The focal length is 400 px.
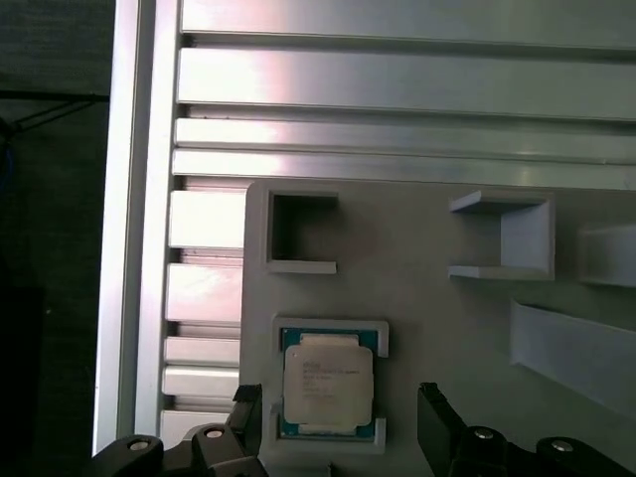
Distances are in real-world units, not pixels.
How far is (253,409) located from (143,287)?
12.0cm

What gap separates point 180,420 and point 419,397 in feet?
0.453

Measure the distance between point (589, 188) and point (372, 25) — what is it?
150 mm

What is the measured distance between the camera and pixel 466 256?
0.679 ft

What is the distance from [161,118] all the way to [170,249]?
7.3cm

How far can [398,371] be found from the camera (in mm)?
205

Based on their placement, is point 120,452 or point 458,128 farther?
point 458,128

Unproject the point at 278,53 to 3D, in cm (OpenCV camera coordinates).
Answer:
(-2.1, -10.5, 21.8)

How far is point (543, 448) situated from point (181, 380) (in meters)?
0.175

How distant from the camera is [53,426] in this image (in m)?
1.044

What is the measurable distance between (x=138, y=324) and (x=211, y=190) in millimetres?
84

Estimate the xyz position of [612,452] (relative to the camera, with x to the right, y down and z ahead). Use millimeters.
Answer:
(155, 110, 205)

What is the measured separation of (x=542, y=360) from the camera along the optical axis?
0.593 feet

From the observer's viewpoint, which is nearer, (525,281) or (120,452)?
(120,452)

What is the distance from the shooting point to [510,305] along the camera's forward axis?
0.676ft

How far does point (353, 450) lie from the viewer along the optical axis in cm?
19.3

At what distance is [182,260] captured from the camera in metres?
0.220

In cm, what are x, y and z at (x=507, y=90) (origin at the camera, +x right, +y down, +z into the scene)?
(10.6, -8.4, 21.6)

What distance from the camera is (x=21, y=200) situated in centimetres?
107.3

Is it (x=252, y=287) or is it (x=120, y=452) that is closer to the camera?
(x=120, y=452)

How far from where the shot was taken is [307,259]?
20.8 centimetres
